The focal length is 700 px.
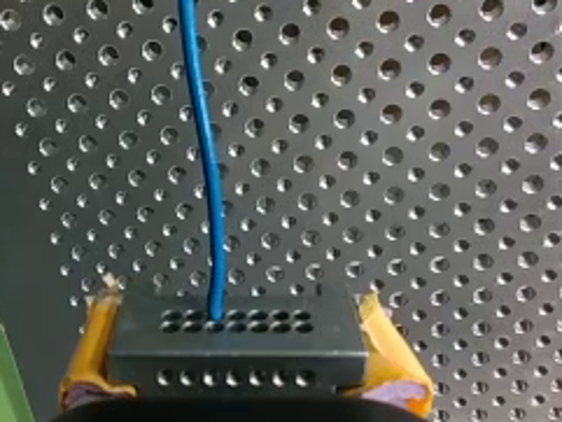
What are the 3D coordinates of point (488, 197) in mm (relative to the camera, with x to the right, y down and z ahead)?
(95, -6, 332)

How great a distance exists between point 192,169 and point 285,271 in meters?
0.073

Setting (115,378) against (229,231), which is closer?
(115,378)

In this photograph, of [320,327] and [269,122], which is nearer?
[320,327]

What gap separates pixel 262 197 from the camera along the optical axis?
1.107 feet

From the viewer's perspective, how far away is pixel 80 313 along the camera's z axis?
0.377 m

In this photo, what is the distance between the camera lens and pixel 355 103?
313mm

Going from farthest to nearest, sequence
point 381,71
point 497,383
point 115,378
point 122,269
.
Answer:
point 497,383 > point 122,269 > point 381,71 > point 115,378

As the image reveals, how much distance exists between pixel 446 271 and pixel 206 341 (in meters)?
0.258

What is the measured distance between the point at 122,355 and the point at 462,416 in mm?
328

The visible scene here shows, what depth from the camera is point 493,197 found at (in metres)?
0.332

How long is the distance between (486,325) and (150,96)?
20.6cm

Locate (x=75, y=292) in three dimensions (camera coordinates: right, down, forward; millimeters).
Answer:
(-111, 44, 370)

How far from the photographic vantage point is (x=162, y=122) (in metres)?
0.321

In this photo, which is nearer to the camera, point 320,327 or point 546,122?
point 320,327

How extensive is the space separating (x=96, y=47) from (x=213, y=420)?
25.5cm

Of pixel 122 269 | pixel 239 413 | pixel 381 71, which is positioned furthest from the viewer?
pixel 122 269

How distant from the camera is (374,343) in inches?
4.68

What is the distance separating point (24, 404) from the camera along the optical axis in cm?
41.4

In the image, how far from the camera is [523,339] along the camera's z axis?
0.371 meters

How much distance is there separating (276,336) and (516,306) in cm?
27.5

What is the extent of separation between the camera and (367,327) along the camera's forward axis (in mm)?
123

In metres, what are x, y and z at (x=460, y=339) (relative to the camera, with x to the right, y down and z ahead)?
(0.093, 0.067, 0.376)
